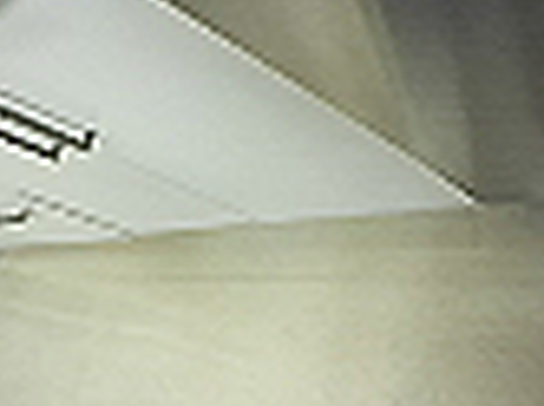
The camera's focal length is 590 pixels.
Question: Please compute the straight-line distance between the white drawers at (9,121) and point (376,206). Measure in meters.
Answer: Roughly 0.61 meters.

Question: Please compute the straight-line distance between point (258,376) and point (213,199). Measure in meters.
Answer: Roughly 0.39 meters.

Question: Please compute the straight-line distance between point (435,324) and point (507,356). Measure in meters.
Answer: Roughly 0.13 meters.

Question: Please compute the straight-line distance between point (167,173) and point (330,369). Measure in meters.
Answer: Roughly 0.48 meters.

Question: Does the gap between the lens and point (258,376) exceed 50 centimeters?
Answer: yes

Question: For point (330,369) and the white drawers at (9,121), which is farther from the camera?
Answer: Farther: point (330,369)

